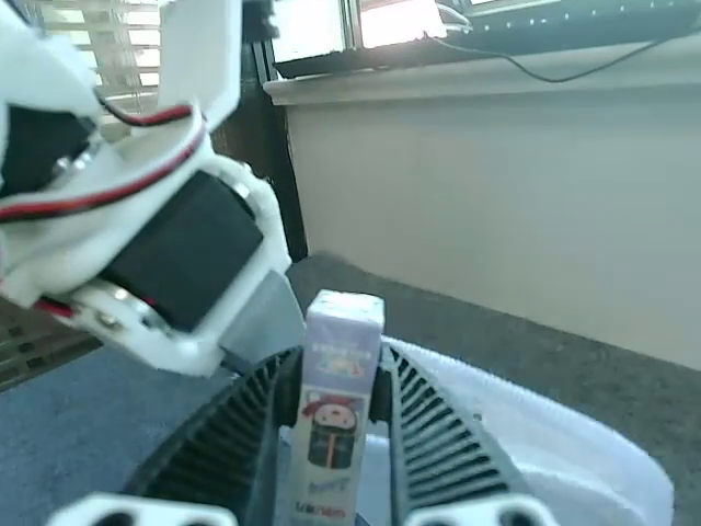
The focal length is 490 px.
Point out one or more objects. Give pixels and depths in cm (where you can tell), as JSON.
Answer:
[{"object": "white wall", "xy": [493, 209], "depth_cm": 49.8}, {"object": "pouch", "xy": [548, 439]}, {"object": "small white eraser box", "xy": [337, 407], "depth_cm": 11.7}]

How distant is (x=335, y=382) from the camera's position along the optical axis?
11.6 centimetres

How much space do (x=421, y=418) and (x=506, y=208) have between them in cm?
41.7

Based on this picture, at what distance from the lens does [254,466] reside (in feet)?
0.284

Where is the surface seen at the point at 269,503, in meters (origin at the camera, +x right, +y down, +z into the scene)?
(-0.016, 0.042, 0.087)

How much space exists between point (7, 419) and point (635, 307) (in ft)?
1.964

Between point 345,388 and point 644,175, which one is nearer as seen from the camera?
point 345,388

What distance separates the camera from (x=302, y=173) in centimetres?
70.4

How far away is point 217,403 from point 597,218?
0.407m

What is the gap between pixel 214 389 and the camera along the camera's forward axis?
0.480 metres

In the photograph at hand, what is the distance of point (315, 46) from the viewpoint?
702 mm

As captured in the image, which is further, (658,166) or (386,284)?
(386,284)

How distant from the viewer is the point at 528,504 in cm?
7.6

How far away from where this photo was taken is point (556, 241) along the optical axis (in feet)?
1.524

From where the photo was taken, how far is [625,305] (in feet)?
1.454

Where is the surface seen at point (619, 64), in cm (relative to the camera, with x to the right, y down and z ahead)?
(17.2, -13.4, 33.4)

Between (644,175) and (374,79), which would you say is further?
(374,79)

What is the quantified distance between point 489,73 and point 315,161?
0.316 metres
